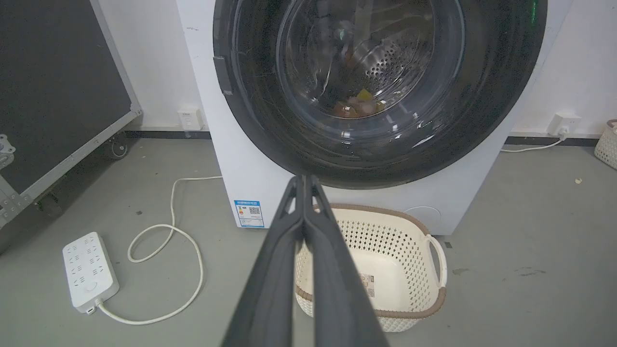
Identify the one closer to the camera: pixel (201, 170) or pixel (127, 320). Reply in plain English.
That would be pixel (127, 320).
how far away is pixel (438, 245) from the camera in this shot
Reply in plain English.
The camera is 18.3 in from pixel (438, 245).
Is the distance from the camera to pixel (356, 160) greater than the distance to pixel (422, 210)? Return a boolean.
false
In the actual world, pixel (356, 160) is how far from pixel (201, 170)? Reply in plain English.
About 28.7 in apart.
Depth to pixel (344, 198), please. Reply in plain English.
About 23.2 in from the camera.
